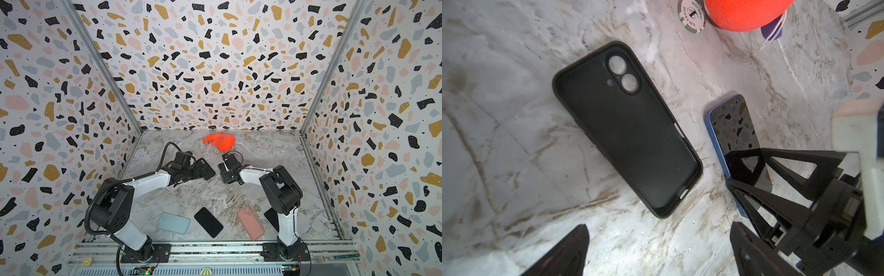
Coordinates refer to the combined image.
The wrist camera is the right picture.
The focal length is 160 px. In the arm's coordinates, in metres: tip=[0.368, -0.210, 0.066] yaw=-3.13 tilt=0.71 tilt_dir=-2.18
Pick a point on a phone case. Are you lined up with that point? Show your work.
Phone case: at (626, 129)
Going straight down, the gripper lands at: (631, 209)
Gap right in the picture ≈ -0.006 m
Gap up in the picture ≈ 0.069 m
Picture right, in the arm's axes = (cos(yaw), sin(yaw)) = (cos(-3.13), sin(-3.13)) = (-1.000, -0.012)
Picture up, in the arm's axes = (-sin(yaw), cos(yaw)) = (0.012, -1.000)
Move = gap right × picture right + gap up × picture up = -0.006 × (-1.000, -0.012) + 0.069 × (0.012, -1.000) = (0.007, -0.069) m
Goal = tip + move = (0.368, -0.210) + (0.007, -0.069) = (0.375, -0.279) m
Length of the move = √(0.007² + (-0.069)²) = 0.069 m
Lined up (within 0.02 m)? 0.069 ≥ 0.02, so no
